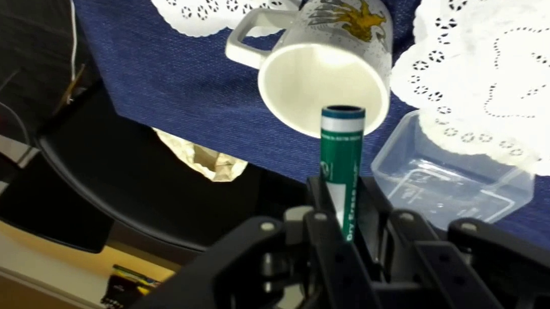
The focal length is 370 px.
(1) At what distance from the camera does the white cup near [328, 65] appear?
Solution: Looking through the camera, the white cup near [328, 65] is about 325 millimetres away.
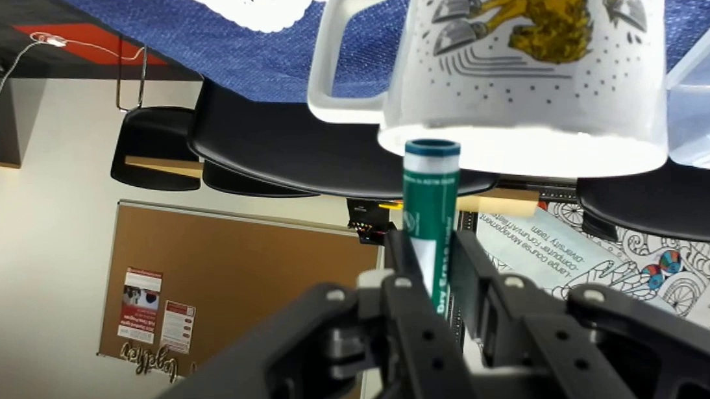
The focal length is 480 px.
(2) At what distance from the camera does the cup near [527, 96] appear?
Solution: Looking through the camera, the cup near [527, 96] is about 128 millimetres away.
